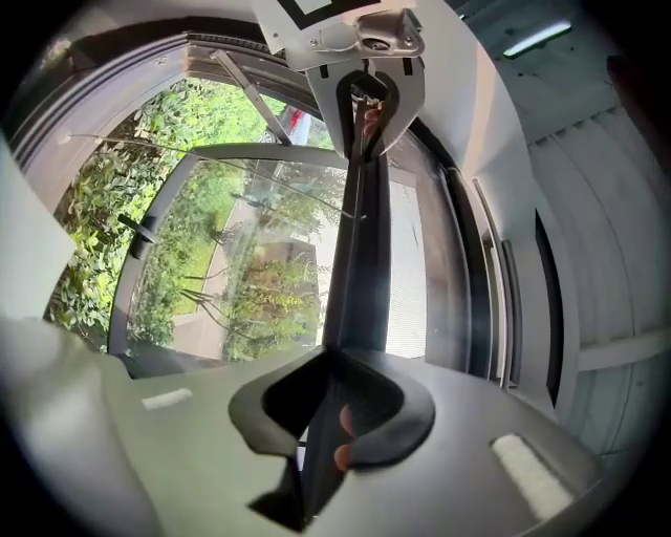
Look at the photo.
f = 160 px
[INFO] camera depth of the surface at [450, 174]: 36.5 cm
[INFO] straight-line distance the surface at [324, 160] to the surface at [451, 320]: 50.9 cm
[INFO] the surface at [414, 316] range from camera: 32.4 cm
